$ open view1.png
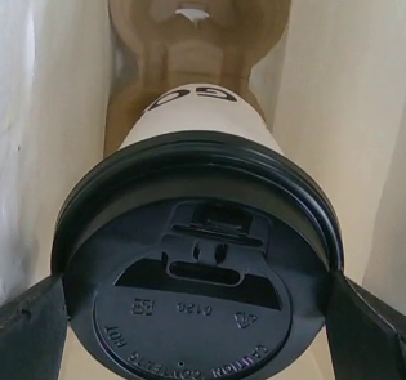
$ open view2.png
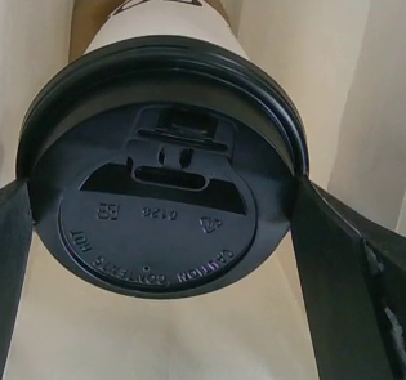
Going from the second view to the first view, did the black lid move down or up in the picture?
Down.

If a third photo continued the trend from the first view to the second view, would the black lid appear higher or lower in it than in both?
Higher.

